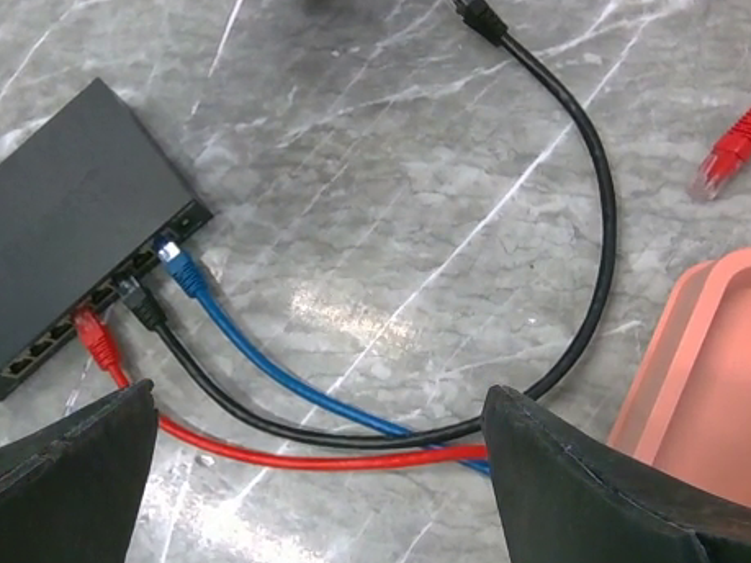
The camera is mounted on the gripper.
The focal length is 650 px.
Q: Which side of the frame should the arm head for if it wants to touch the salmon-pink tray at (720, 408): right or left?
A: right
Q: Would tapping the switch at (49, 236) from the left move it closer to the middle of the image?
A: yes
